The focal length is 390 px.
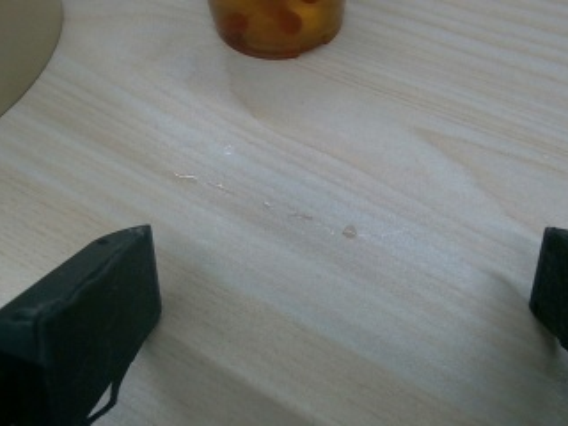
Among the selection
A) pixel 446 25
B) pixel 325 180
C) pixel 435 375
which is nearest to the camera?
pixel 435 375

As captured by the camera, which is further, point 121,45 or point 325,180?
point 121,45

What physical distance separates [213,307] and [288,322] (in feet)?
0.06

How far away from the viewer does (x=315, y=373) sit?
0.293 feet

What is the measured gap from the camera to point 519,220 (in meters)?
0.10

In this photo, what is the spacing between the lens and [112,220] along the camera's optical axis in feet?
0.36

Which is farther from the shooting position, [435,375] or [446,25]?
[446,25]

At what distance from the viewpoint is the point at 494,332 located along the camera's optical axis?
0.296 feet

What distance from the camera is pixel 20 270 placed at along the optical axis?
4.18 inches

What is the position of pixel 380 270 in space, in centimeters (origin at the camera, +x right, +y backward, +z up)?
(2.5, -9.9, -1.5)

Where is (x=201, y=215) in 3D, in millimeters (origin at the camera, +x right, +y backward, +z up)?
(-23, -110, -1)

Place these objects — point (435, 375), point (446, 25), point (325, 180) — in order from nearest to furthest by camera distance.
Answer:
point (435, 375)
point (325, 180)
point (446, 25)

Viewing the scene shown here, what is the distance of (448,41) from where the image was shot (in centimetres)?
13.6

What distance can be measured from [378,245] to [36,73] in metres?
0.13

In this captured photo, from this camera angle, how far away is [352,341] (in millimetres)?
92

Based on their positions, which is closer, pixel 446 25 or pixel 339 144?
pixel 339 144

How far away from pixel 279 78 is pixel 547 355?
0.367 feet

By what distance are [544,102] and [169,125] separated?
123 mm

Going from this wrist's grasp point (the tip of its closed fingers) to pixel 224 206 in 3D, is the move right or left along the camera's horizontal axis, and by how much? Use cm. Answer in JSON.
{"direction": "left", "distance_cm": 3.3}

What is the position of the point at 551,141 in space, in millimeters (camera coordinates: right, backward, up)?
(83, -114, 22)

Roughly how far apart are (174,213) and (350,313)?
0.182 feet

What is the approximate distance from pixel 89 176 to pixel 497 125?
12.7cm

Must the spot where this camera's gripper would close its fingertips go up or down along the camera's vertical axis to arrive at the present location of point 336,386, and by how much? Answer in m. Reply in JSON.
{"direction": "down", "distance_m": 0.033}

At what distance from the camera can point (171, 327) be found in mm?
96

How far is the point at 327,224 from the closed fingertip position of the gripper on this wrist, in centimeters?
0.7

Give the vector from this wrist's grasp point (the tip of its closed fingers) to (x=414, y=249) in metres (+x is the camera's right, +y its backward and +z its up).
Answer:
(0.019, 0.010, -0.003)

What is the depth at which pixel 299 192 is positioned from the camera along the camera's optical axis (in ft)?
0.36
